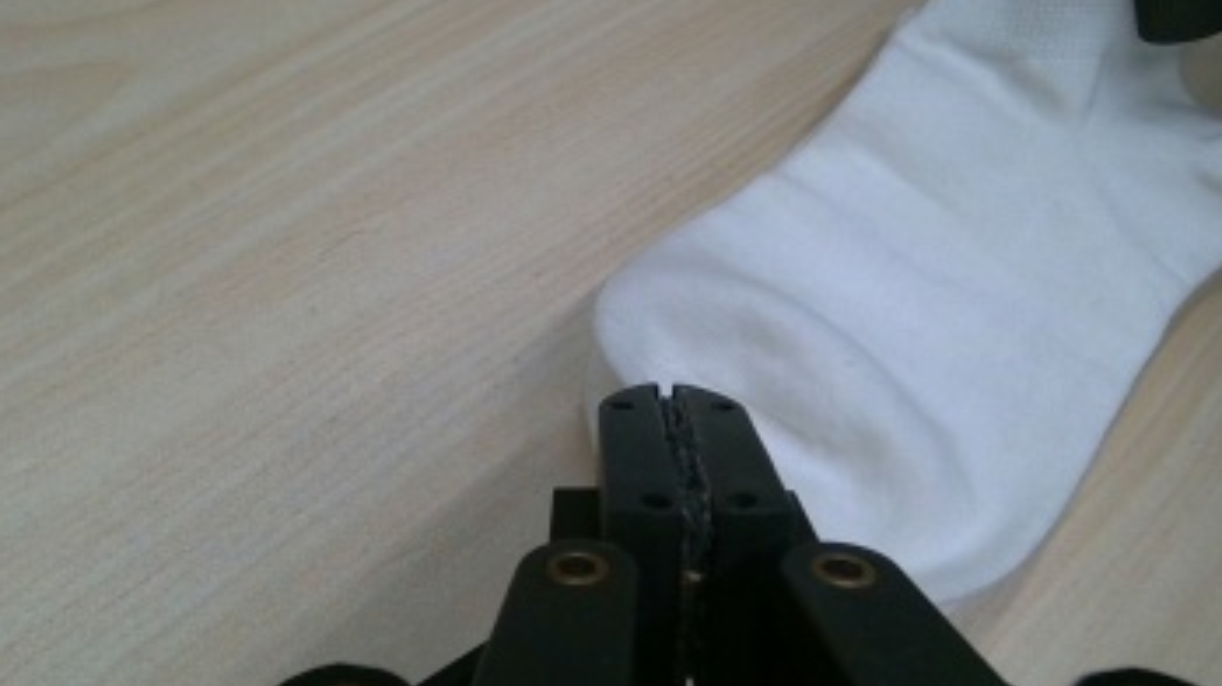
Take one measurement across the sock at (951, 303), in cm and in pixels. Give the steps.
Actual size ~ 8.4 cm
Edge pixels: (808, 142), (1090, 458)
Size in pixels = sqrt((1090 - 808)**2 + (458 - 142)**2) = 424 px
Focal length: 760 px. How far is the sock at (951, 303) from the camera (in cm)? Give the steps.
Depth = focal length * actual size / size in pixels = 760 * 8.4 / 424 = 15.1 cm
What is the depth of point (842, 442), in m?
0.119
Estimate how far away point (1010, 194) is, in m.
0.168
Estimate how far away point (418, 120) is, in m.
0.156
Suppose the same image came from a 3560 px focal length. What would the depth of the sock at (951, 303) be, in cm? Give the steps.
Depth = focal length * actual size / size in pixels = 3560 * 8.4 / 424 = 70.5 cm
